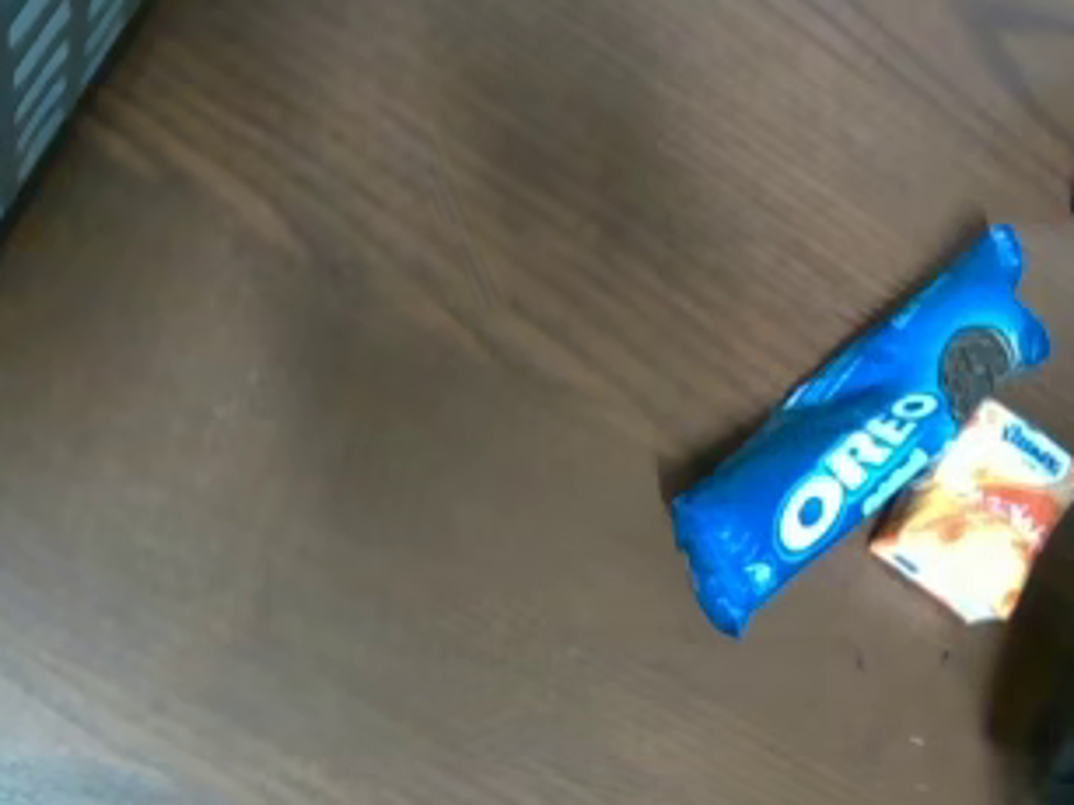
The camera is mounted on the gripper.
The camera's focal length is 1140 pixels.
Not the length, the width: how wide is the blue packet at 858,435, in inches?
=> 2.2 inches
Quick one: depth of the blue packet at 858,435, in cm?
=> 40.9 centimeters
